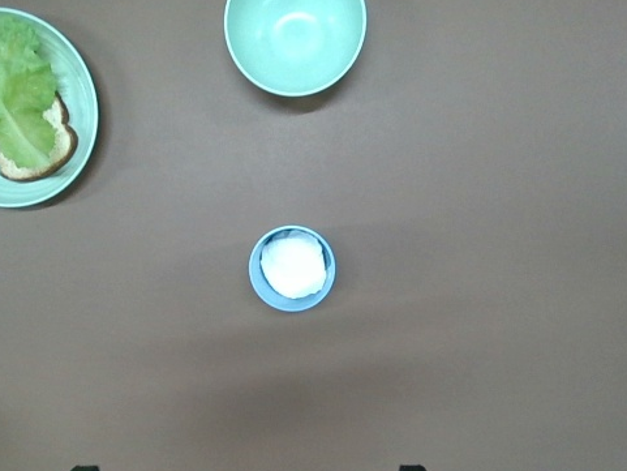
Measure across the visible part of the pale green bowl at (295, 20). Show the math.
Physical span ≈ 13.5 cm
Edge pixels: (224, 31), (365, 31)
Span in the image = 365 - 224 = 141 px
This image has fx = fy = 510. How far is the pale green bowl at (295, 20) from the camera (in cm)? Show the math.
Depth = focal length * physical span / span in the image = 510 * 13.5 / 141 = 48.8 cm
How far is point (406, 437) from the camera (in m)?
0.59
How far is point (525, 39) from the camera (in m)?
0.52
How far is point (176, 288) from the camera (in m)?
0.57
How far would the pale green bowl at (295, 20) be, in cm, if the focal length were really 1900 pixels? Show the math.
Depth = focal length * physical span / span in the image = 1900 * 13.5 / 141 = 181.9 cm
